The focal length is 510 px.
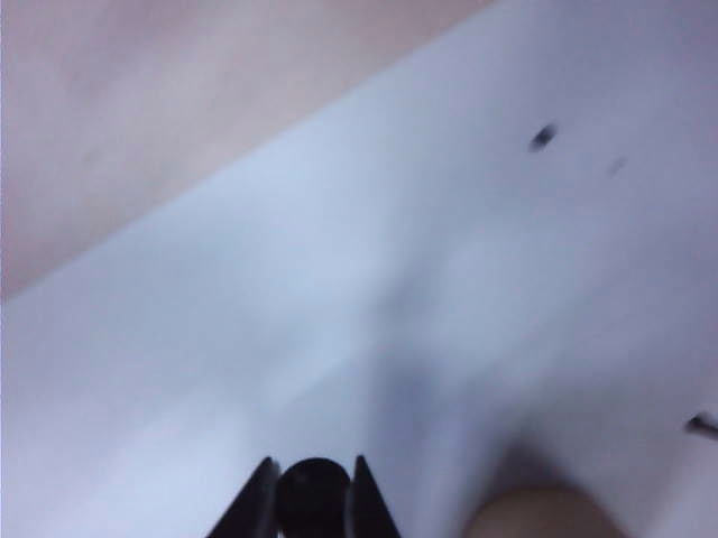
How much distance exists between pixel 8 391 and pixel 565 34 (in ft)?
0.67

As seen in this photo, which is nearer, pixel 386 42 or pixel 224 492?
pixel 386 42

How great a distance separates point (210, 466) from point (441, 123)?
0.13 metres

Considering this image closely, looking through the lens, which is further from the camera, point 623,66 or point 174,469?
point 174,469

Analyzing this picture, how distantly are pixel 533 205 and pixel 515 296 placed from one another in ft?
0.09

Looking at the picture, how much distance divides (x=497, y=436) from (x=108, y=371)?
12.5cm

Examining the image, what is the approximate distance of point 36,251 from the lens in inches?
6.30

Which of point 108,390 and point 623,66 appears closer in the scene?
point 623,66

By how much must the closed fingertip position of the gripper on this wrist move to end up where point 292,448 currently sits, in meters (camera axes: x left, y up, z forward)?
(0.015, -0.021, 0.068)

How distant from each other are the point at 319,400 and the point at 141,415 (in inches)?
2.28

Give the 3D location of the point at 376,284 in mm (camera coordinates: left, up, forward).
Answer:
(-3, -5, 156)

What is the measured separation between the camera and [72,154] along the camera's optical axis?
0.15 metres

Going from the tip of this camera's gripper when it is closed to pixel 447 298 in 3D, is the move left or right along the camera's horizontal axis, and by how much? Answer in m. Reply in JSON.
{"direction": "right", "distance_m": 0.034}

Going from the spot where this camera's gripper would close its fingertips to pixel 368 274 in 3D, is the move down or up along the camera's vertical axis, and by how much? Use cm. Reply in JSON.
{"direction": "up", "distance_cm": 3.5}

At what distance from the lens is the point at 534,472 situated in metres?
0.16

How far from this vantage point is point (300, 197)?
0.15m

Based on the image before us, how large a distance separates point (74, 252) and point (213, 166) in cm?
5.2

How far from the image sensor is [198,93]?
5.94 inches

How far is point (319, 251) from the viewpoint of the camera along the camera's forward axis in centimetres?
15.5

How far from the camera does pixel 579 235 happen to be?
5.91 inches

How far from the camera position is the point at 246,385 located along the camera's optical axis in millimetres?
162

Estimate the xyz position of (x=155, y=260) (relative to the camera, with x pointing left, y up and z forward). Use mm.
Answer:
(65, 2, 158)

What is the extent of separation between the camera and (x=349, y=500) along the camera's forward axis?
3.65 inches

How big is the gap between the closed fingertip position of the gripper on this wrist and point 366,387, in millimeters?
65

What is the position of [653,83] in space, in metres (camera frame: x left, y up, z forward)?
(-0.081, 0.051, 0.143)
